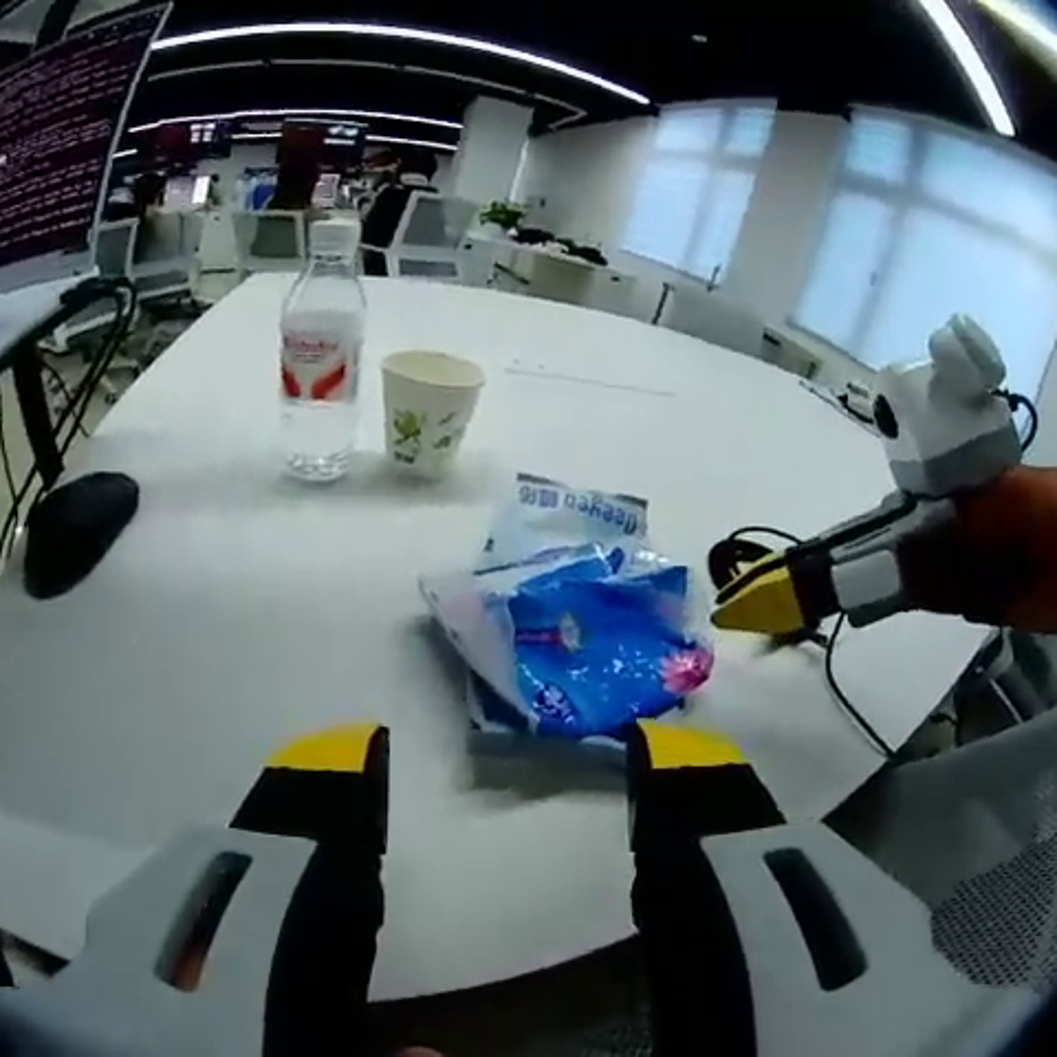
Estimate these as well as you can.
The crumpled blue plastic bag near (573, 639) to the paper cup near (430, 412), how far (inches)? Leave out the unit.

6.9

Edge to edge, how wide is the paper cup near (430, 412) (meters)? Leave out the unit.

0.061

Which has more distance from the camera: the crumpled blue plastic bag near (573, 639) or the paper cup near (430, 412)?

paper cup

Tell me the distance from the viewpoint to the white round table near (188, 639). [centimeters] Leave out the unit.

18.6

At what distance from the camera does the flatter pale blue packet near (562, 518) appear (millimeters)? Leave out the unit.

317

